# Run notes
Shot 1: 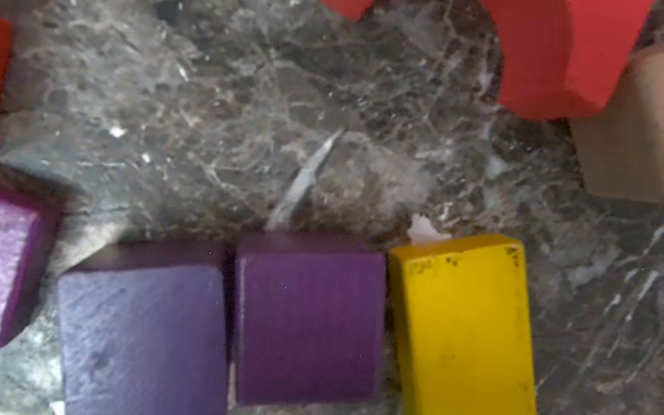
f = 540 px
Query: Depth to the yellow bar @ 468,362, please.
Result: The z-distance from the camera to the yellow bar @ 468,362 is 12.8 centimetres.
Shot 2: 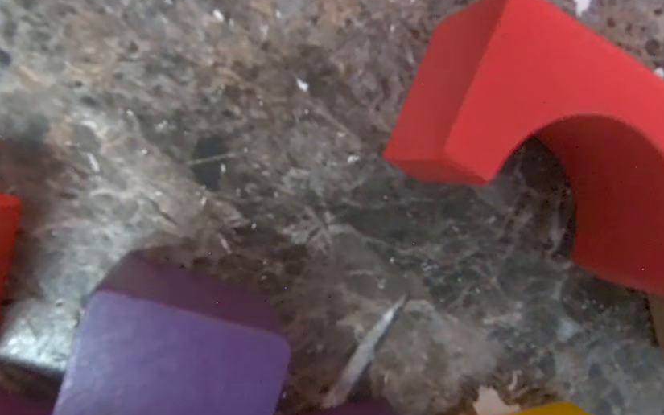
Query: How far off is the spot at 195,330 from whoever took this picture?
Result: The scene depth at the spot at 195,330 is 7.7 centimetres.
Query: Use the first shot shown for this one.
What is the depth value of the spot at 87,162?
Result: From where the picture was taken, the spot at 87,162 is about 12.3 centimetres away.
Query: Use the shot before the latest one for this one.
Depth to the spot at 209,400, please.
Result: From where the picture was taken, the spot at 209,400 is about 10.6 centimetres away.
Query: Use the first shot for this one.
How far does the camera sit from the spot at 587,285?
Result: From where the picture was taken, the spot at 587,285 is about 14.7 centimetres away.
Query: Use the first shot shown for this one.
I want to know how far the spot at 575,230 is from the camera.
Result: The spot at 575,230 lies at roughly 14.5 centimetres from the camera.
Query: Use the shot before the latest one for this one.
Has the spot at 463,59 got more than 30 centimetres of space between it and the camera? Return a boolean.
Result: False
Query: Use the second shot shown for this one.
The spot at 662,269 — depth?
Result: The distance from the camera to the spot at 662,269 is 10.2 centimetres.
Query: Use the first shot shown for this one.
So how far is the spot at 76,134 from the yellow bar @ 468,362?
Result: In the real scene, the spot at 76,134 and the yellow bar @ 468,362 are separated by 10.3 centimetres, point to point.
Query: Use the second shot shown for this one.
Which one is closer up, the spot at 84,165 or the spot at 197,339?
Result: From the camera's viewpoint, the closer of the spot at 84,165 and the spot at 197,339 is the spot at 197,339.
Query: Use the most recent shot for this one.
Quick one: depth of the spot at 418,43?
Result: As far as I can tell, the spot at 418,43 is 11.3 centimetres from the camera.
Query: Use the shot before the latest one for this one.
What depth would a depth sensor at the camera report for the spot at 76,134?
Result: The spot at 76,134 is at a depth of 12.2 centimetres.
